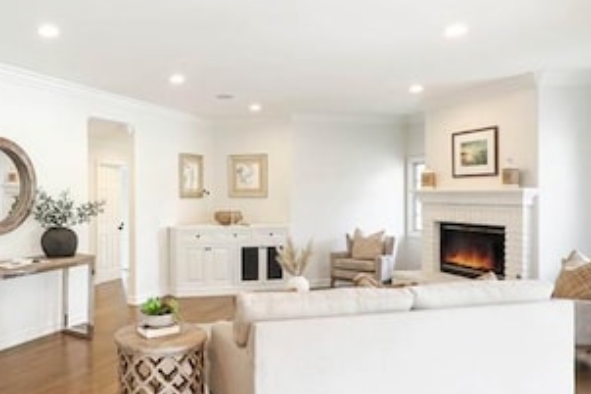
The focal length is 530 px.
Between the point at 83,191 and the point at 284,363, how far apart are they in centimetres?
364

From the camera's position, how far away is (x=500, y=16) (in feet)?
12.7

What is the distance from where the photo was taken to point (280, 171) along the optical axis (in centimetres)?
797

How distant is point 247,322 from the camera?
275 cm

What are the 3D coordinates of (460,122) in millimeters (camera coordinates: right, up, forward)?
(1913, 875, 6901)

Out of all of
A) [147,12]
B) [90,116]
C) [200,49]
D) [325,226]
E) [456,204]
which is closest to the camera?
[147,12]

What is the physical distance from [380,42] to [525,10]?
978 millimetres

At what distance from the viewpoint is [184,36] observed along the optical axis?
384 centimetres

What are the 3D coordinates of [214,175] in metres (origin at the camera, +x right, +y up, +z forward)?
(-1.31, 0.32, 8.10)

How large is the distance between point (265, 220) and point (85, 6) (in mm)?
5242

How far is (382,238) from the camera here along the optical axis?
7.77m

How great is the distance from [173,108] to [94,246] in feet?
8.67

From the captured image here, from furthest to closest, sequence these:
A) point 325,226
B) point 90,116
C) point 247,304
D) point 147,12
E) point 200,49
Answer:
point 325,226 > point 90,116 > point 200,49 > point 147,12 > point 247,304

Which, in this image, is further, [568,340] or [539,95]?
[539,95]

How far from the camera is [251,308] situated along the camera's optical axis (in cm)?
275

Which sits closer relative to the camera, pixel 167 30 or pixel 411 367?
pixel 411 367

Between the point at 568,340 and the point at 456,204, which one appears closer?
the point at 568,340

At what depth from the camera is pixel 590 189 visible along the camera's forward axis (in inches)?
240

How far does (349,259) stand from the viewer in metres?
7.71

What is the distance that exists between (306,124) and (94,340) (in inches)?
179

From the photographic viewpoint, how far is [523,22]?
4059 millimetres

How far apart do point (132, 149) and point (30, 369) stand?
3284 mm

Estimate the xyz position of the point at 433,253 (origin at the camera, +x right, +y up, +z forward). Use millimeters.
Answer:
(1704, -761, 7220)
